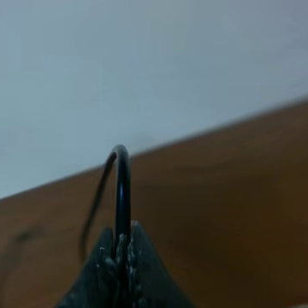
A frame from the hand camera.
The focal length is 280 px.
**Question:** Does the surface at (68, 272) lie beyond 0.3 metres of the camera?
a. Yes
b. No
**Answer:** a

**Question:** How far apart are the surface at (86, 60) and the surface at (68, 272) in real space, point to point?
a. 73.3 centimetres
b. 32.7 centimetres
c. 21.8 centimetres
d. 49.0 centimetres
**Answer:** b

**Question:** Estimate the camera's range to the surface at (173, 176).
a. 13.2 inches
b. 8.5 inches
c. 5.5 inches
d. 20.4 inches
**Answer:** d

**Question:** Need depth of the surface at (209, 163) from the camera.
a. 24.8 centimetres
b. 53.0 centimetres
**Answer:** b

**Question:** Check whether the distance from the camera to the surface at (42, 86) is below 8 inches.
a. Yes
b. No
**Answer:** b

